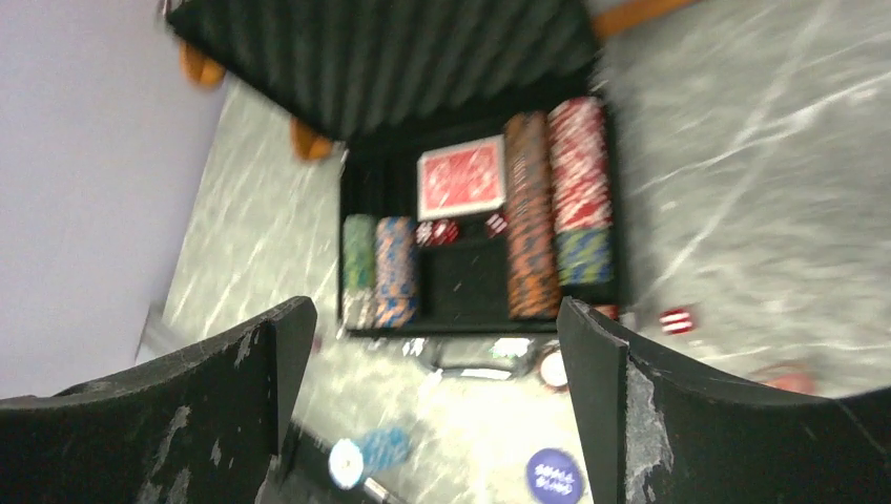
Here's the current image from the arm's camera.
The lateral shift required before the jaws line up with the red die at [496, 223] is 0.04 meters to the right.
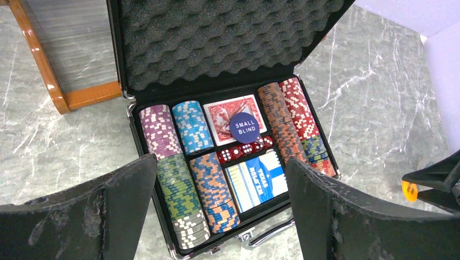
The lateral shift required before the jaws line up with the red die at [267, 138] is 0.07 meters to the right.
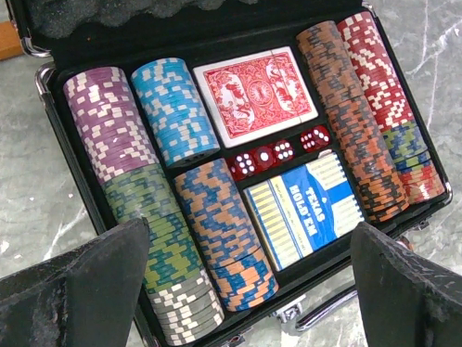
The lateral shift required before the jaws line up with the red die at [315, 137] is 0.05 meters to the right.
